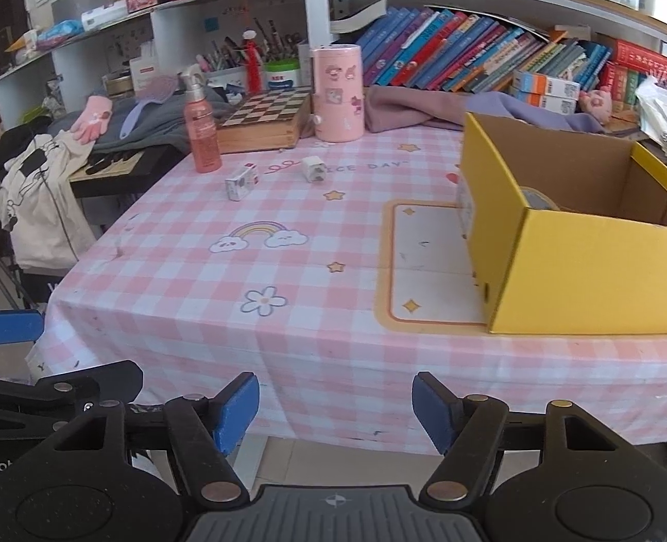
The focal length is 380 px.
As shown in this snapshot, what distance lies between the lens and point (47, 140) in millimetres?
656

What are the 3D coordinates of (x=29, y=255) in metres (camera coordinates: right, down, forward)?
(-0.672, -0.044, 0.657)

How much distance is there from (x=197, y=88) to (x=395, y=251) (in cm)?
37.4

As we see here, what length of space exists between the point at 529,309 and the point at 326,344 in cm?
16.2

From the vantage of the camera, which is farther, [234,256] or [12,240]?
[12,240]

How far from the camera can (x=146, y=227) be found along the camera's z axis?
448 mm

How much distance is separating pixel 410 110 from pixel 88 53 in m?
1.03

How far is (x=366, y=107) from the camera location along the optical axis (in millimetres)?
663

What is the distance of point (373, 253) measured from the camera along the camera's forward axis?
37.9cm

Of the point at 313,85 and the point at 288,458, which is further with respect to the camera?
the point at 288,458

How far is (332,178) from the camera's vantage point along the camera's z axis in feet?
1.69

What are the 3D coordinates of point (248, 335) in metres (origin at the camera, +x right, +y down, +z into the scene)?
(-0.071, 0.053, 0.313)

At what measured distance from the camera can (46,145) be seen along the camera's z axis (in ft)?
2.12

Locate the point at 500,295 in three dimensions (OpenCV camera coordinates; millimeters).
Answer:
(123, 17, 265)

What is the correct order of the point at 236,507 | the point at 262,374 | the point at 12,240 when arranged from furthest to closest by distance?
the point at 12,240
the point at 262,374
the point at 236,507

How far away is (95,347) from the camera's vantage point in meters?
0.39

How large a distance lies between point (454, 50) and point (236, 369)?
2.465 feet

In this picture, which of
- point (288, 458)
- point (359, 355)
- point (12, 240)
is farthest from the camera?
point (288, 458)

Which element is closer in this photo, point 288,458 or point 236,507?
point 236,507

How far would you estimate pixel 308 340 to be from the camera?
30.3 centimetres

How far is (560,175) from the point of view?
15.75 inches

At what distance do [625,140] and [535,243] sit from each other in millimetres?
292

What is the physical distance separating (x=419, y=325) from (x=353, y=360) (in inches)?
2.36
